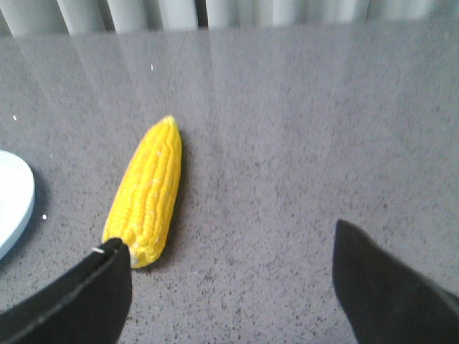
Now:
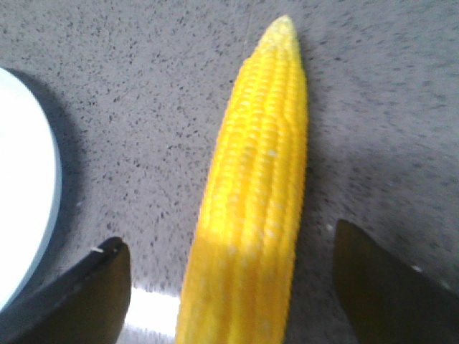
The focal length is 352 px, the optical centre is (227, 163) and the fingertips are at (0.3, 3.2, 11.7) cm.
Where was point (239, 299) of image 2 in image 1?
[138, 201]
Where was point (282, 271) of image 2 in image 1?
[163, 197]
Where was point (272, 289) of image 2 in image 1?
[156, 200]
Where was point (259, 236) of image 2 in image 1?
[150, 180]
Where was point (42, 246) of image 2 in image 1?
[19, 228]
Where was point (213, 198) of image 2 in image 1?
[127, 173]
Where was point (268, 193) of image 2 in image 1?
[155, 166]
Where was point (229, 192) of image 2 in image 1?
[135, 168]
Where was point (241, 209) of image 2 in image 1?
[141, 171]
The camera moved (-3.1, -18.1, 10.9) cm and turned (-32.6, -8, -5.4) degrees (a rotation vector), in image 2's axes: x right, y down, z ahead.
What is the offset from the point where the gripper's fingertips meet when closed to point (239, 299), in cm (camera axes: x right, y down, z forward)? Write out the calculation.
Match in image 1: (138, 201)
Lens distortion: small
Without the rotation = (138, 201) rotated by (32.6, 8, 5.4) degrees = (190, -18)
Disparity in y = -18 - 299 = -317 px
Pixels from centre = -18 - 163 = -181 px
Depth = (focal length * move down - pixels from centre * move ahead) / disparity = (352 * (-18.1) - (-181) * 10.9) / (-317) = (-6371.2 - (-1972.9)) / (-317) = -4398.3 / (-317) = 13.9 cm
Right of the camera = (x - centre x) * depth / focal length = (239 - 227) * 13.9 / 352 = 0.5 cm
Down from the camera = (y - centre y) * depth / focal length = (299 - 163) * 13.9 / 352 = 5.4 cm
Offset = (right, down, depth) - fingertips = (0.5, 5.4, 13.9) - (0.3, 3.2, 11.7) = (0.2, 2.2, 2.2) cm
Between the fingers? no
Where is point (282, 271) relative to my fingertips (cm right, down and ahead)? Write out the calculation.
Match in image 1: (163, 197)
Lens distortion: small
Without the rotation = (163, 197) rotated by (32.6, 8, 5.4) degrees = (217, -21)
Disparity in y = -21 - 271 = -292 px
Pixels from centre = -21 - 163 = -184 px
Depth = (focal length * move down - pixels from centre * move ahead) / disparity = (352 * (-18.1) - (-184) * 10.9) / (-292) = (-6371.2 - (-2005.6)) / (-292) = -4365.6 / (-292) = 15.0 cm
Right of the camera = (x - centre x) * depth / focal length = (282 - 227) * 15.0 / 352 = 2.3 cm
Down from the camera = (y - centre y) * depth / focal length = (271 - 163) * 15.0 / 352 = 4.6 cm
Offset = (right, down, depth) - fingertips = (2.3, 4.6, 15.0) - (0.3, 3.2, 11.7) = (2.0, 1.4, 3.3) cm
Between the fingers? no
